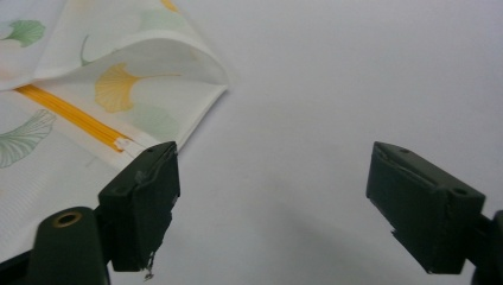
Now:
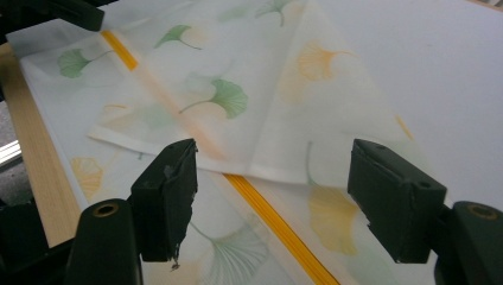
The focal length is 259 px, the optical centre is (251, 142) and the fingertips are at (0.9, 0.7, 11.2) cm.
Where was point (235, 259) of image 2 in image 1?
[17, 144]
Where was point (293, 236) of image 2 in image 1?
[77, 112]
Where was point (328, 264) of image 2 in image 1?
[107, 121]
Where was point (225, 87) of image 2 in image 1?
[24, 25]
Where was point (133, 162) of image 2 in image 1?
out of view
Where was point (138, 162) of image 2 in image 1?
out of view
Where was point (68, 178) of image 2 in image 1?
out of view
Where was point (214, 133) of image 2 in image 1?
[6, 61]
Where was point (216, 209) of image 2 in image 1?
[3, 116]
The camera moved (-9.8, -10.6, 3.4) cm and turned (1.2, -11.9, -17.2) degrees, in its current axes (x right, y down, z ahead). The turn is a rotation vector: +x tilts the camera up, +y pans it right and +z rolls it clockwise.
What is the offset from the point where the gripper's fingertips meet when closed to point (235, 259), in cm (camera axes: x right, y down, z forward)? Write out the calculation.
Match in image 1: (17, 144)
Lens distortion: small
Corrected for the turn = (17, 144) rotated by (-1.2, 11.9, 17.2) degrees = (107, 97)
Parallax in y = 97 - 259 = -162 px
Pixels from centre = 97 - 142 = -45 px
Depth = (focal length * move down - pixels from centre * move ahead) / parallax = (259 * (-10.6) - (-45) * 3.4) / (-162) = (-2745.4 - (-153)) / (-162) = -2592.4 / (-162) = 16.0 cm
Right of the camera = (x - centre x) * depth / focal length = (235 - 251) * 16.0 / 259 = -1.0 cm
Down from the camera = (y - centre y) * depth / focal length = (259 - 142) * 16.0 / 259 = 7.2 cm
Offset = (right, down, depth) - fingertips = (-1.0, 7.2, 16.0) - (0.9, 0.7, 11.2) = (-1.9, 6.5, 4.8) cm
Would closing now pinch that exact spot? no
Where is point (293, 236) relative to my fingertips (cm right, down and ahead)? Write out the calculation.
Match in image 1: (77, 112)
Lens distortion: small
Corrected for the turn = (77, 112) rotated by (-1.2, 11.9, 17.2) degrees = (160, 83)
Parallax in y = 83 - 236 = -153 px
Pixels from centre = 83 - 142 = -59 px
Depth = (focal length * move down - pixels from centre * move ahead) / parallax = (259 * (-10.6) - (-59) * 3.4) / (-153) = (-2745.4 - (-200.6)) / (-153) = -2544.8 / (-153) = 16.6 cm
Right of the camera = (x - centre x) * depth / focal length = (293 - 251) * 16.6 / 259 = 2.7 cm
Down from the camera = (y - centre y) * depth / focal length = (236 - 142) * 16.6 / 259 = 6.0 cm
Offset = (right, down, depth) - fingertips = (2.7, 6.0, 16.6) - (0.9, 0.7, 11.2) = (1.8, 5.3, 5.4) cm
Would closing now pinch that exact spot? no
